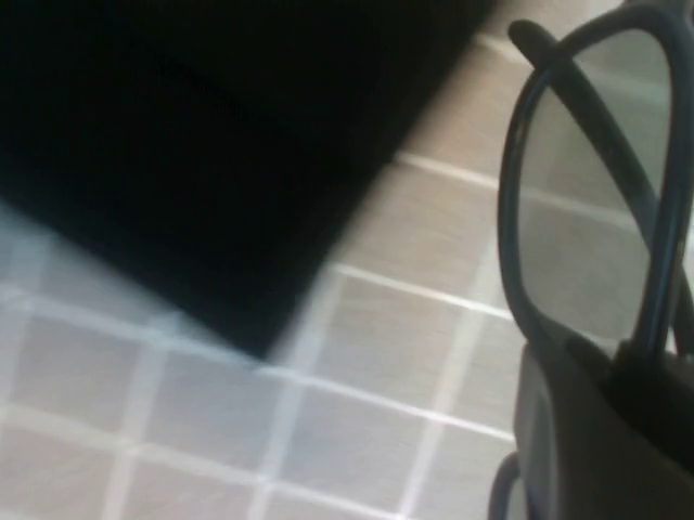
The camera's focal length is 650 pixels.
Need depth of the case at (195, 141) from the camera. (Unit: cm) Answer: ~20.3 centimetres
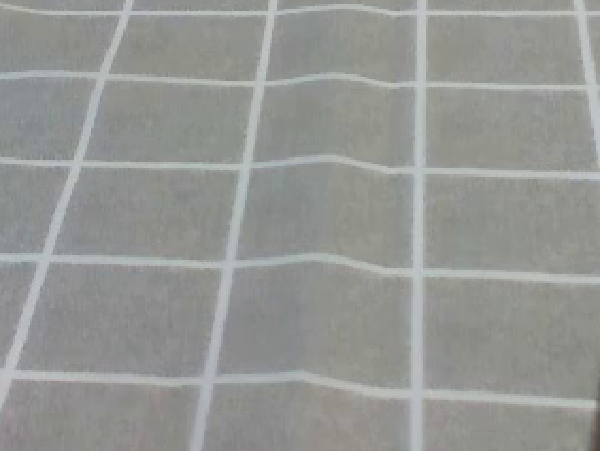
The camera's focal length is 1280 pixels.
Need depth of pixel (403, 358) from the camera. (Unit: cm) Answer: ~31.2 centimetres
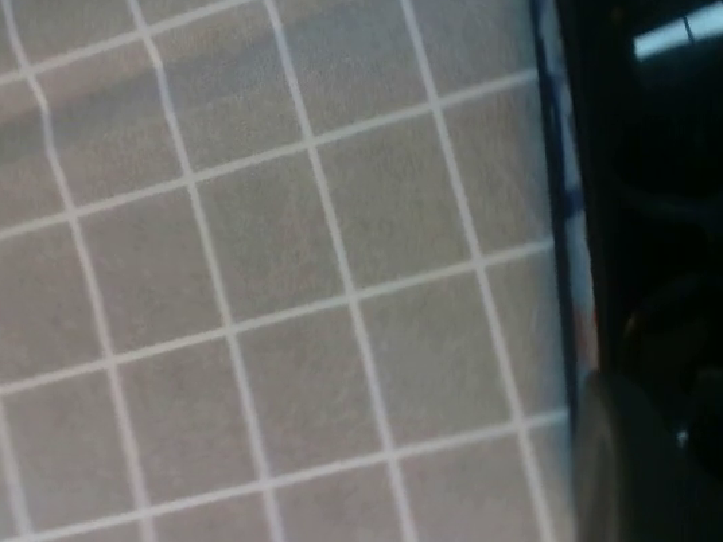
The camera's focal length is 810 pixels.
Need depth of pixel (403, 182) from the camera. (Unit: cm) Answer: ~24.4 centimetres
